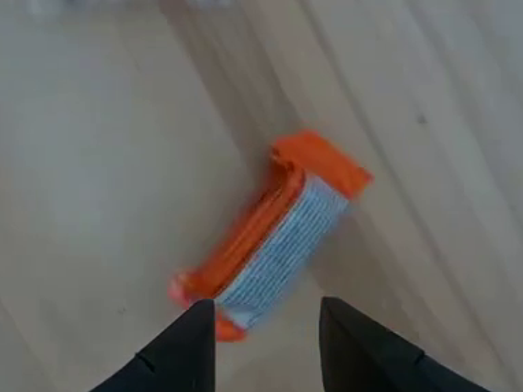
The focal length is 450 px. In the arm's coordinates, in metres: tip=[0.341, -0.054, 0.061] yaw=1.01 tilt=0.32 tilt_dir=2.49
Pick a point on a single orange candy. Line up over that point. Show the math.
Single orange candy: at (279, 246)
Spot straight below the gripper: (239, 284)
Error right in the picture ≈ 0.015 m
Error up in the picture ≈ 0.014 m
Picture right, in the arm's axes = (cos(yaw), sin(yaw)) = (cos(1.01), sin(1.01)) = (0.532, 0.847)
Picture up, in the arm's axes = (-sin(yaw), cos(yaw)) = (-0.847, 0.532)
Move = error right * picture right + error up * picture up = 0.015 * (0.532, 0.847) + 0.014 * (-0.847, 0.532) = (-0.004, 0.020) m
New position = tip + move = (0.341, -0.054) + (-0.004, 0.020) = (0.337, -0.034) m
Length of the move = sqrt((-0.004)^2 + 0.020^2) = 0.02040 m
Lined up before moving (within 0.02 m)? 0.02040 >= 0.02, so no
